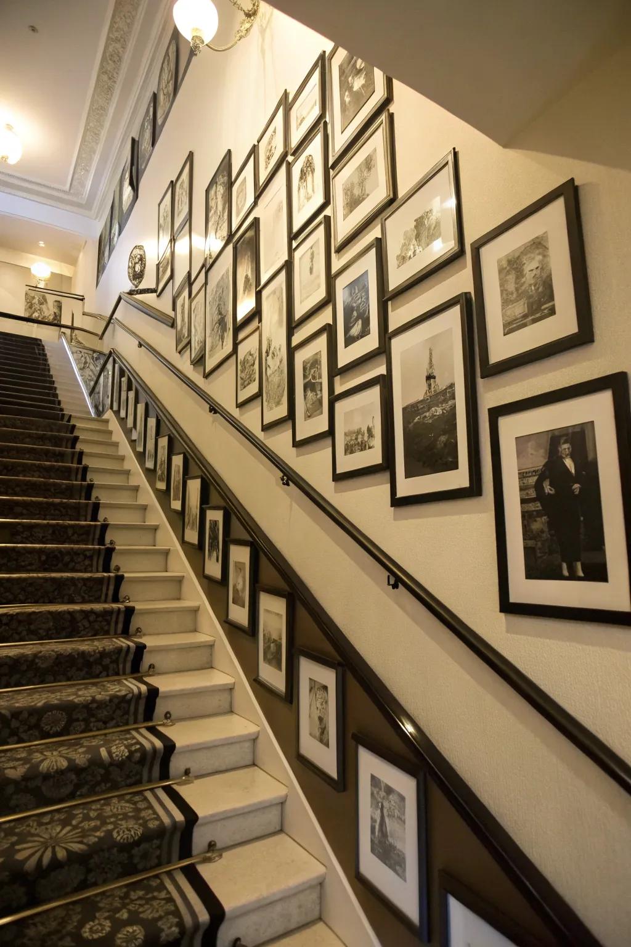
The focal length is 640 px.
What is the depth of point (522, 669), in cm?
160.0
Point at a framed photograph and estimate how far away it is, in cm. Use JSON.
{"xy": [433, 406], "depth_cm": 195.2}
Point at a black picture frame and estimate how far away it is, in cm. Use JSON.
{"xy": [577, 282], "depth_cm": 152.7}
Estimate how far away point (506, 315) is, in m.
1.721
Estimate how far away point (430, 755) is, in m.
1.815
